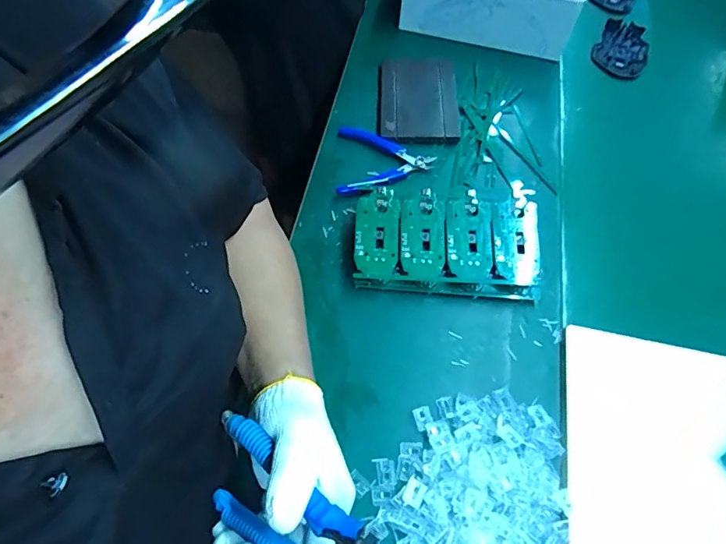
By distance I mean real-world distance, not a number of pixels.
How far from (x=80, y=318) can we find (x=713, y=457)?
0.51 meters

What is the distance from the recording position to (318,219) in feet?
1.79

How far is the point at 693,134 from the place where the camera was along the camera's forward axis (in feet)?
2.30

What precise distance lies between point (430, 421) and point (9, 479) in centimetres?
33.1

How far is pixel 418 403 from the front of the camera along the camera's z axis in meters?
0.45

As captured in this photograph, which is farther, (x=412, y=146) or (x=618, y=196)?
(x=618, y=196)

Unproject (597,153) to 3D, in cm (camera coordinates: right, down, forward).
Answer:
(34.6, -17.5, 74.5)

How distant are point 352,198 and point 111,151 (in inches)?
12.86

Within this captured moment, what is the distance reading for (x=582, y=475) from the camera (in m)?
0.45

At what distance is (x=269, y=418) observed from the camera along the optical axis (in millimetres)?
346

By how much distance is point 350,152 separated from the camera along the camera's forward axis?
23.08 inches

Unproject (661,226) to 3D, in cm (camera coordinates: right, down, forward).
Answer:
(44.0, -6.8, 75.0)

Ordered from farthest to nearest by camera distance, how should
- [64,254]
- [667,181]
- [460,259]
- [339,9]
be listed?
[667,181] > [339,9] > [460,259] > [64,254]

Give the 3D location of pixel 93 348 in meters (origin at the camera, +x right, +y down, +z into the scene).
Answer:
(-0.127, 0.036, 0.220)

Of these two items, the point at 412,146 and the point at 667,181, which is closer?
the point at 412,146

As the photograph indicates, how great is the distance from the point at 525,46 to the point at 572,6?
0.217ft

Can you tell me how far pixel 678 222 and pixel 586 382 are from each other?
41.0 cm

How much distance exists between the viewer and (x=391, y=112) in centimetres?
60.7

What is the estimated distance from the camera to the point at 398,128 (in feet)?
1.95

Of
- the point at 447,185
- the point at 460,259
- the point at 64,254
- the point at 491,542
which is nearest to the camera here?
the point at 64,254

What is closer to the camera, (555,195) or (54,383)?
(54,383)

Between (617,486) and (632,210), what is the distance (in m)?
0.46

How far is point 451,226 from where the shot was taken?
50.3 centimetres
